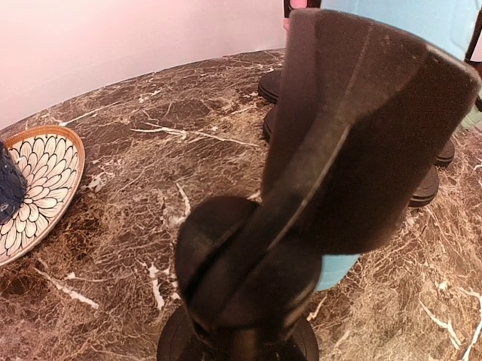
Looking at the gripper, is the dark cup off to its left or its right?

Left, I think.

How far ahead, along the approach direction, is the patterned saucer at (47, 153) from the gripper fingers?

That'd be 0.197 m.

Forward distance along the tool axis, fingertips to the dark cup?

The dark cup is 0.123 m ahead.

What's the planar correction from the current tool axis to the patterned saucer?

The offset is 0.242 m to the left and 0.010 m up.

